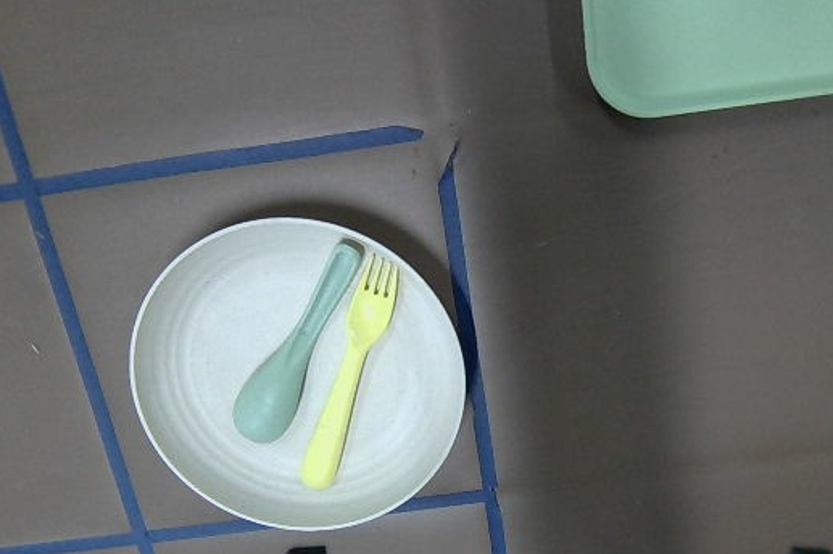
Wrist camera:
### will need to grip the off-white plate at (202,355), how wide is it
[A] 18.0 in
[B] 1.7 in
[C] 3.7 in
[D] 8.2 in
D

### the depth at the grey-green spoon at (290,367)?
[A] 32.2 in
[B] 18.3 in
B

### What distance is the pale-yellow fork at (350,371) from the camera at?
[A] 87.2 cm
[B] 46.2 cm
B

